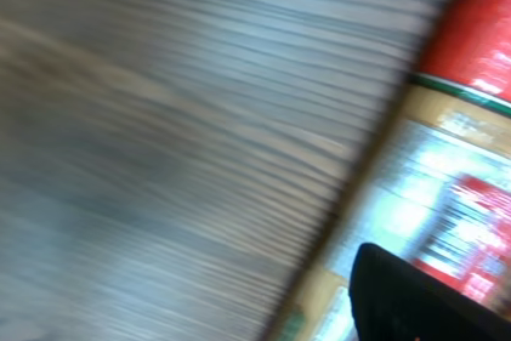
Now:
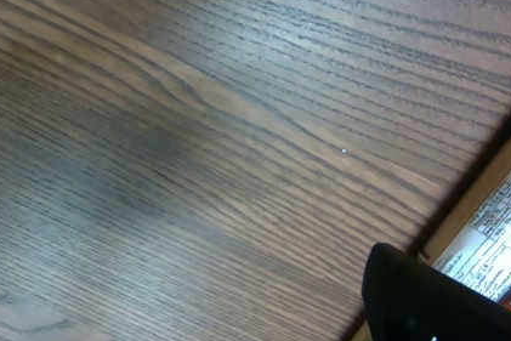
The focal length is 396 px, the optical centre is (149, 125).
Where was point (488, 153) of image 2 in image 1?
[392, 111]
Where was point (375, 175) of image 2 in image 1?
[285, 142]
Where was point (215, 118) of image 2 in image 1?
[117, 98]
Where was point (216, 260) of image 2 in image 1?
[139, 242]
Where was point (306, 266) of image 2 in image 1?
[229, 241]
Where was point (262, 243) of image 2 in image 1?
[182, 221]
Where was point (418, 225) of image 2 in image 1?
[334, 188]
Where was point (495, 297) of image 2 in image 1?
[404, 252]
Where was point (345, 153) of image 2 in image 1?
[252, 123]
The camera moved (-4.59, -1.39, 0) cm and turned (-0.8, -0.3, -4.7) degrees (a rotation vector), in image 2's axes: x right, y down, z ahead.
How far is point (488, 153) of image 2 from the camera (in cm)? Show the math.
Match in image 1: (392, 111)
Lens distortion: too large to triangulate
Depth by eye ≈ 19.4 cm
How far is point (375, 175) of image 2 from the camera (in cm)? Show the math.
Match in image 1: (285, 142)
Lens distortion: small
Corrected for the turn = (285, 142) rotated by (0.8, 0.3, 4.7) degrees = (286, 148)
Parallax in x = 286 - 375 = -89 px
Pixels from centre = 286 - 149 = 137 px
Depth = (focal length × move right - pixels from centre × move ahead) / parallax = (396 × (-4.59) - 137 × 0) / (-89) = (-1817.64 - 0) / (-89) = -1817.64 / (-89) = 20.4 cm
